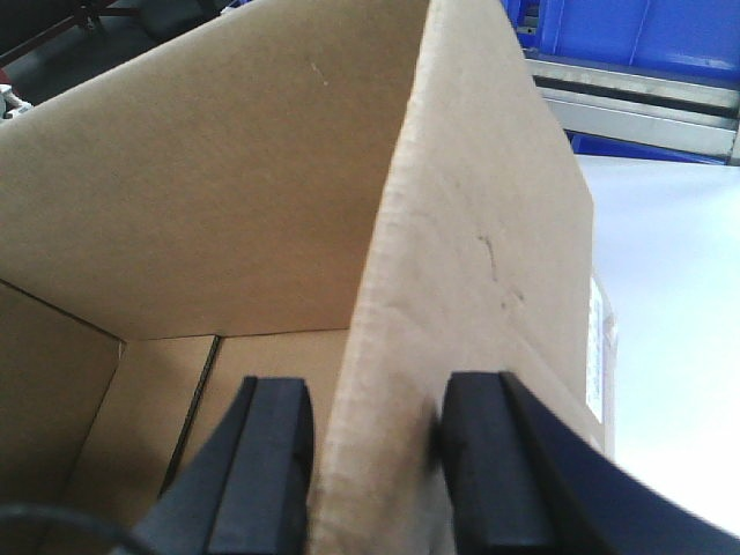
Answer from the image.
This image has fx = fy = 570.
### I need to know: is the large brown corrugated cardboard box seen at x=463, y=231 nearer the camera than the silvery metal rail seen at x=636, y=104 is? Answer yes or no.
Yes.

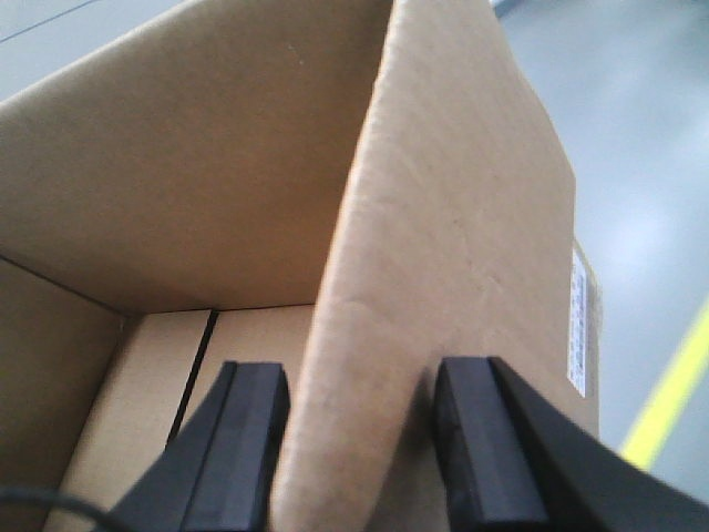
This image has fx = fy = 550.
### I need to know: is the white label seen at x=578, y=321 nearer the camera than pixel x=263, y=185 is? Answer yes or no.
Yes.

